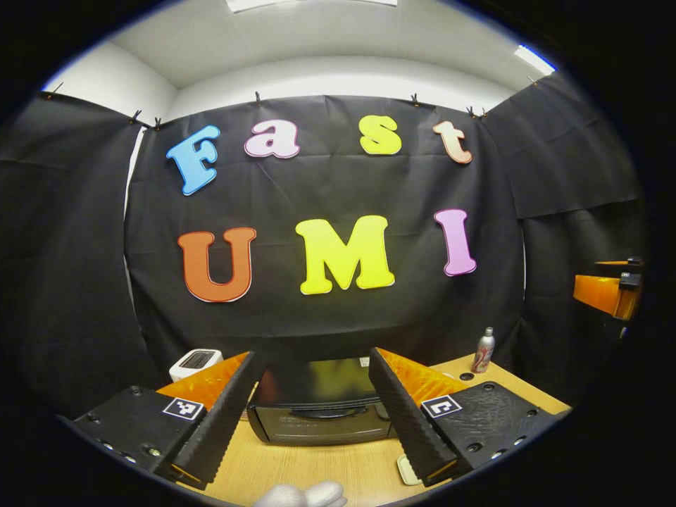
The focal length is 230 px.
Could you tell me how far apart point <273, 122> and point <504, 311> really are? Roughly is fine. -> Approx. 1.31m
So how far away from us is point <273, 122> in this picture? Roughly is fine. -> Approx. 0.72m
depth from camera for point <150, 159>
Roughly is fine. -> Approx. 0.64m
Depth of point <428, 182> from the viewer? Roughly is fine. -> Approx. 0.78m
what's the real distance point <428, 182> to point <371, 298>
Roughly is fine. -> Approx. 0.53m
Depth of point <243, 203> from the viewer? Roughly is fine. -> Approx. 0.71m
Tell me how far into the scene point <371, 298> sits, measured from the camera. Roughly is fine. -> Approx. 0.73m
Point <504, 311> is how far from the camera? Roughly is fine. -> Approx. 0.75m
